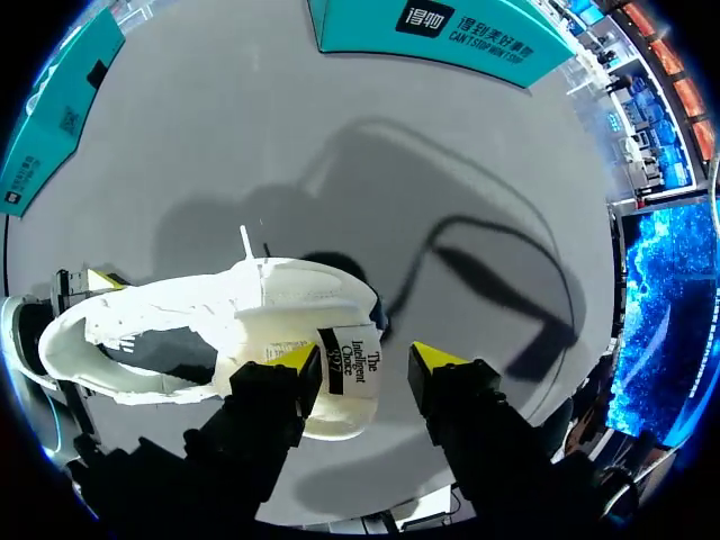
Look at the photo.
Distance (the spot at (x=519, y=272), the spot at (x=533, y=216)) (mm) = 84
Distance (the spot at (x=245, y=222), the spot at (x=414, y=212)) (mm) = 152
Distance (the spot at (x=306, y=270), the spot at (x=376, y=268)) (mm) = 74
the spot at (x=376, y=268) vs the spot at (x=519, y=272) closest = spot at (x=376, y=268)
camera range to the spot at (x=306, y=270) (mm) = 150
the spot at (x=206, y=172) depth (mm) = 174
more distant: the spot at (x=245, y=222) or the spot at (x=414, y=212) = spot at (x=414, y=212)
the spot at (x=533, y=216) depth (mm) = 259
